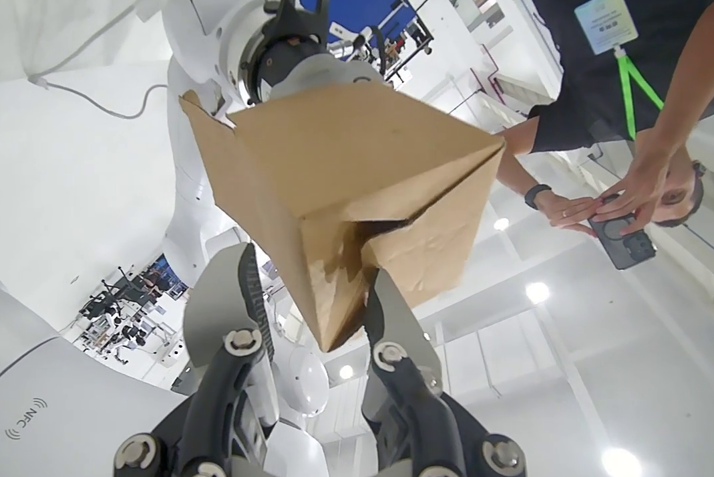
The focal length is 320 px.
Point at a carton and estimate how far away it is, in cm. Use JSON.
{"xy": [346, 181], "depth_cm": 10.7}
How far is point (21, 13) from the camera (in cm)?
20.4
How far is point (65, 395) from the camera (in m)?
0.295
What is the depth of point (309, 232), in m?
0.102
